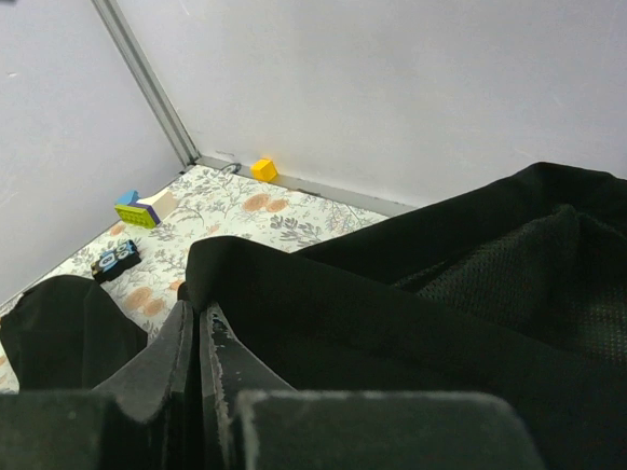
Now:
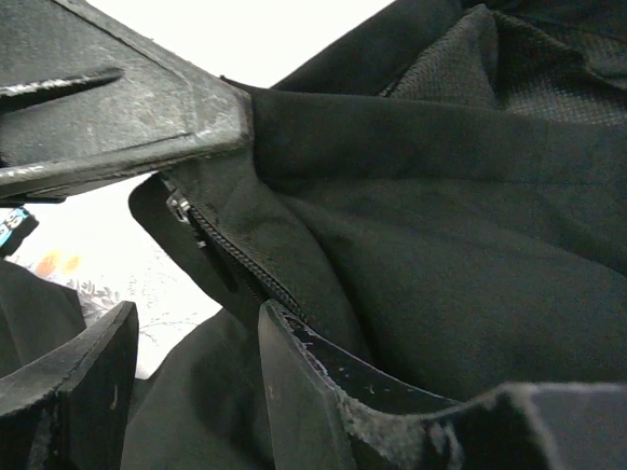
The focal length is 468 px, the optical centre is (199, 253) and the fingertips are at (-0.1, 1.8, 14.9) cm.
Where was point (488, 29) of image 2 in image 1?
[563, 233]
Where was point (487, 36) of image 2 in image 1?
[561, 238]
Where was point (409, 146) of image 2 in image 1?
[386, 329]
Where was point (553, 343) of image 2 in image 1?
out of view
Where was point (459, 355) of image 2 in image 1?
out of view
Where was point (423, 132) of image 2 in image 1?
[402, 321]
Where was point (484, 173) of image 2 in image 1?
[464, 374]
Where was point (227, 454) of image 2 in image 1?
out of view
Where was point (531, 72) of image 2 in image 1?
[616, 278]
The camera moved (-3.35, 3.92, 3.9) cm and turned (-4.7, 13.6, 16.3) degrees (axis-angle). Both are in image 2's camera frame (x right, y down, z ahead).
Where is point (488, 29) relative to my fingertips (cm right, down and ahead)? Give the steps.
In image 1: (563, 233)
Lens distortion: small
With the camera's turn undone = (563, 233) rotated by (4.7, -13.6, -16.3) degrees = (393, 125)
Shift in y = 125 − 29 = 96 px
Pixels from centre = 125 − 253 = -128 px
Depth = (focal length × move down − pixels from centre × move ahead) / shift = (468 × 3.92 − (-128) × 3.9) / 96 = (1834.56 − (-499.2)) / 96 = 2333.76 / 96 = 24.3 cm
Right of the camera ≈ 15.2 cm
Down from the camera ≈ -11.8 cm
Offset = (right, down, depth) − fingertips = (15.2, -11.8, 24.3) − (-0.1, 1.8, 14.9) = (15.3, -13.6, 9.4) cm
If I closed now, would that point be between the fingertips? no
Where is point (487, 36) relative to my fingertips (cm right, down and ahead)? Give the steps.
In image 1: (561, 238)
Lens distortion: small
With the camera's turn undone = (561, 238) rotated by (4.7, -13.6, -16.3) degrees = (392, 130)
Shift in x = 392 − 487 = -95 px
Pixels from centre = 392 − 199 = 193 px
Depth = (focal length × move right − pixels from centre × move ahead) / shift = (468 × (-3.35) − 193 × 3.9) / (-95) = (-1567.8 − 752.7) / (-95) = -2320.5 / (-95) = 24.4 cm
Right of the camera ≈ 15.2 cm
Down from the camera ≈ -11.5 cm
Offset = (right, down, depth) − fingertips = (15.2, -11.5, 24.4) − (-0.1, 1.8, 14.9) = (15.3, -13.3, 9.5) cm
If I closed now, would that point be between the fingertips? no
